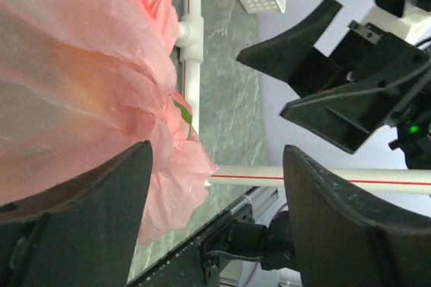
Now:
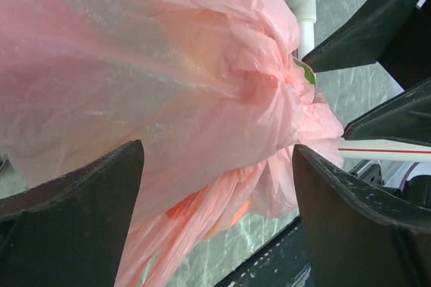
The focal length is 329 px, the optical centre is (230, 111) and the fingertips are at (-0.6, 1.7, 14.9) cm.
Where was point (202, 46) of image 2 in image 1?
[95, 81]
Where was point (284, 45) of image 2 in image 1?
[163, 89]
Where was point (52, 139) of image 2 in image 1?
out of view
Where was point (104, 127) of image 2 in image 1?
out of view
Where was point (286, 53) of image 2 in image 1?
[164, 96]
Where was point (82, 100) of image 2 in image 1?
out of view
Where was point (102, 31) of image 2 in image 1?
[0, 54]
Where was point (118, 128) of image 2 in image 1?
[1, 144]
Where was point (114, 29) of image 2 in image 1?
[12, 55]
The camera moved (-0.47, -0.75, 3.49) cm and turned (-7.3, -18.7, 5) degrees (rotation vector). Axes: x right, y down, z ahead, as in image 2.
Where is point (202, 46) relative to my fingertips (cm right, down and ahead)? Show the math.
Match in image 1: (95, 81)
Lens distortion: small
Corrected for the turn = (95, 81) rotated by (7.3, 18.7, -5) degrees = (204, 48)
Disparity in x = 204 − 202 = 2 px, too small to triangulate
Depth ≈ 14.3 cm
Right of the camera = (x − centre x) × depth / focal length = (202 − 230) × 14.3 / 329 = -1.2 cm
Down from the camera = (y − centre y) × depth / focal length = (46 − 111) × 14.3 / 329 = -2.8 cm
Offset = (right, down, depth) − fingertips = (-1.2, -2.8, 14.3) − (-0.6, 1.7, 14.9) = (-0.6, -4.5, -0.6) cm
Between the fingers? no
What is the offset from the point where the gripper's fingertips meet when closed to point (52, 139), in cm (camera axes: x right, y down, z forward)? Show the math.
Match in image 1: out of view, so can't triangulate
Depth ≈ 16.2 cm
Right of the camera = (x − centre x) × depth / focal length = (52 − 230) × 16.2 / 329 = -8.8 cm
Down from the camera = (y − centre y) × depth / focal length = (139 − 111) × 16.2 / 329 = 1.4 cm
Offset = (right, down, depth) − fingertips = (-8.8, 1.4, 16.2) − (-0.6, 1.7, 14.9) = (-8.2, -0.3, 1.3) cm
Between the fingers? no
